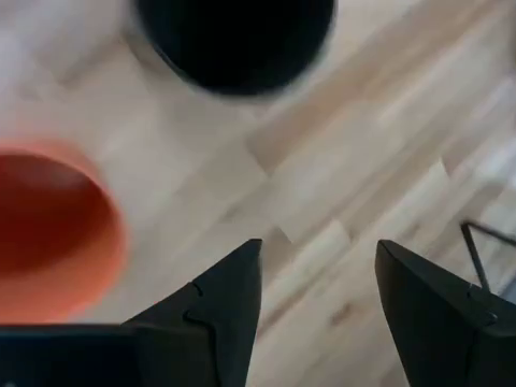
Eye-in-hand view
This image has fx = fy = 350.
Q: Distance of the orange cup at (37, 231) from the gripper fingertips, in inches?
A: 7.8
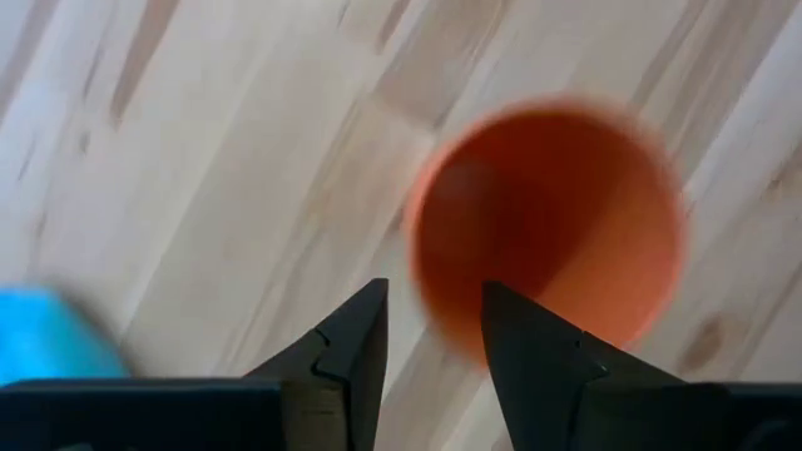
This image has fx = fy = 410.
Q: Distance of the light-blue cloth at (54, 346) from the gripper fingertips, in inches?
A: 7.5
